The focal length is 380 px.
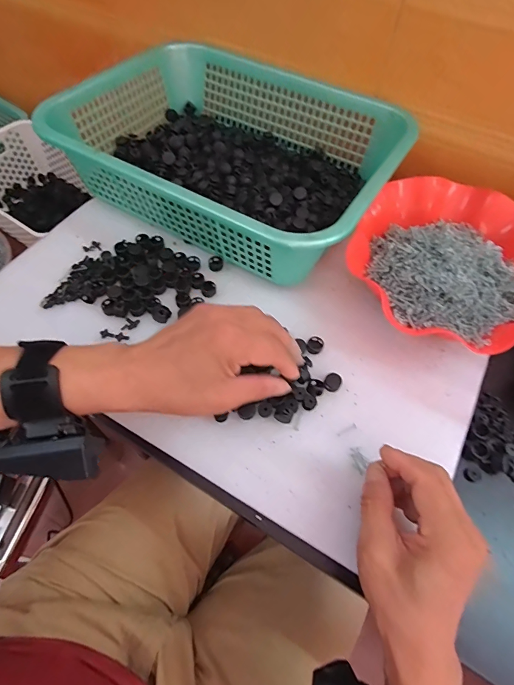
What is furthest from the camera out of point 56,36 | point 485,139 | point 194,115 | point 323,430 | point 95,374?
point 56,36

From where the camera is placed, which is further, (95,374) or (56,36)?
(56,36)

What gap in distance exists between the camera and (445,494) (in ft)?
0.84

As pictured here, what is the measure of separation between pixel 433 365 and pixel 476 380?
4.3 centimetres

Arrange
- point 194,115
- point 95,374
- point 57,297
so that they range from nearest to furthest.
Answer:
point 95,374, point 57,297, point 194,115

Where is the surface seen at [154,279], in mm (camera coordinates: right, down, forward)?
(-117, -72, 436)

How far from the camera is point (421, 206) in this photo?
47.5cm

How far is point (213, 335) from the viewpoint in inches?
10.41

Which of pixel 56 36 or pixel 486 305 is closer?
pixel 486 305

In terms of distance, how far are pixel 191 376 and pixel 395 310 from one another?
0.23m

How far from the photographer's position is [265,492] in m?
0.33

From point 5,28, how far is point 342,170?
1206mm

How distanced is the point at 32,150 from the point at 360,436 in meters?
0.91

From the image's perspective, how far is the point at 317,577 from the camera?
0.45 m

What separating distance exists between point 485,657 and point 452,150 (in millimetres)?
590

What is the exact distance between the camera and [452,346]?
41.3 cm

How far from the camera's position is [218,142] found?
0.56 meters

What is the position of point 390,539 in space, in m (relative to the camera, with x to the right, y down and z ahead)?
(0.090, 0.133, 0.259)

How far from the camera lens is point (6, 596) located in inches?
16.29

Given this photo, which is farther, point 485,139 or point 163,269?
point 485,139

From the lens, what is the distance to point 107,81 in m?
0.50

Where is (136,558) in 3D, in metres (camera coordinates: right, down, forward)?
(-0.133, 0.238, 0.422)

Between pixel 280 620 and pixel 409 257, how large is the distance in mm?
439
